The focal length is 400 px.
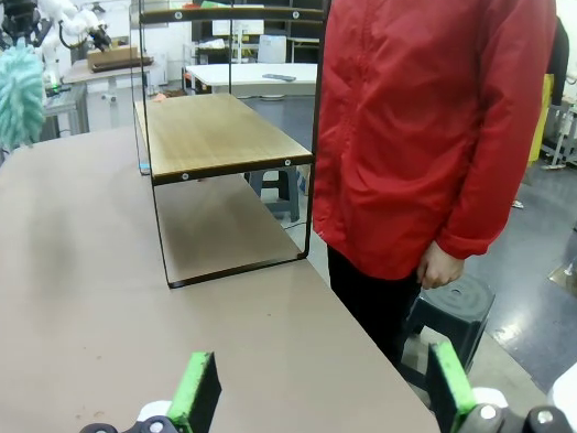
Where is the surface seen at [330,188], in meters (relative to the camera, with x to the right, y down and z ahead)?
(0.080, -0.053, 0.751)

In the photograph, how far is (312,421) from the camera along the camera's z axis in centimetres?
34.5

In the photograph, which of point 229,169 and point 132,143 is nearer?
point 229,169

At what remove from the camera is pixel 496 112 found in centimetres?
45.6

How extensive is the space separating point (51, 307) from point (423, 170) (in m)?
0.562

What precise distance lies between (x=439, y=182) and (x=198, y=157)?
34.0 cm

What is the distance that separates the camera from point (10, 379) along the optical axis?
1.127 feet

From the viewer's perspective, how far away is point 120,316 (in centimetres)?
45.2

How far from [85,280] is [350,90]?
1.734ft

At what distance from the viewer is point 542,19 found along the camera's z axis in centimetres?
39.2

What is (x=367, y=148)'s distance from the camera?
0.615 metres

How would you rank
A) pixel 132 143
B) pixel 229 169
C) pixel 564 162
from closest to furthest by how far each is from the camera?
pixel 229 169, pixel 132 143, pixel 564 162

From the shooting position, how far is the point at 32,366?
1.204ft

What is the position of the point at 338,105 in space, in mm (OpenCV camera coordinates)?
(91, -207, 711)

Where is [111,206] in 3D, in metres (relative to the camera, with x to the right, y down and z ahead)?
(-0.333, -0.022, 0.698)

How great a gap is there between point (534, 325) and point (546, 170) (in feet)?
8.279

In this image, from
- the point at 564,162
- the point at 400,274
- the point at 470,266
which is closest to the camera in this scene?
the point at 400,274

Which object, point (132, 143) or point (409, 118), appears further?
point (132, 143)

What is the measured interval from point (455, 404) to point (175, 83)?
6528 millimetres

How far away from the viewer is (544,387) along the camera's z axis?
118.1 cm

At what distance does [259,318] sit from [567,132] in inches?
174.26

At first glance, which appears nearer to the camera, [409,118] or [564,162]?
[409,118]

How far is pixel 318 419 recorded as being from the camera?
13.65 inches
